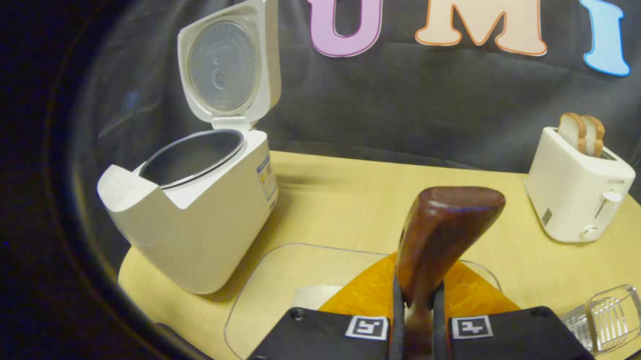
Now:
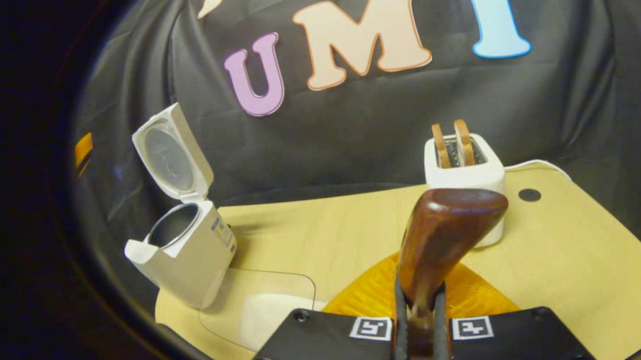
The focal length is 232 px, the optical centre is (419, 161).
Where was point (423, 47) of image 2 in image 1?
[541, 39]
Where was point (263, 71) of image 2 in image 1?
[358, 11]
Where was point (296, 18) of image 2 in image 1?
out of view
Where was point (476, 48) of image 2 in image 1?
[586, 57]
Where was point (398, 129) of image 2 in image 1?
[492, 110]
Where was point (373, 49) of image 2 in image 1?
[496, 24]
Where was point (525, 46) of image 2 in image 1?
[626, 70]
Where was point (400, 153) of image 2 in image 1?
[481, 135]
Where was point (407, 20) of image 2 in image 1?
[533, 10]
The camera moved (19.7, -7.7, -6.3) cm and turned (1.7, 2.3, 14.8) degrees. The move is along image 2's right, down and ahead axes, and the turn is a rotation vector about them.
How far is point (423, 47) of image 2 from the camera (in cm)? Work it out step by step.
In image 1: (541, 39)
Lens distortion: too large to triangulate
Depth ≈ 57.0 cm
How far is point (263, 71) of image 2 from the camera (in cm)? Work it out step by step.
In image 1: (358, 11)
Lens distortion: too large to triangulate
Depth ≈ 57.1 cm
